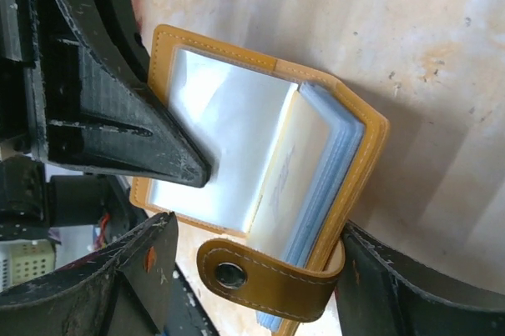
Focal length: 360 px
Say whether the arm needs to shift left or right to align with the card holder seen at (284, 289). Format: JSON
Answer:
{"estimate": "right"}
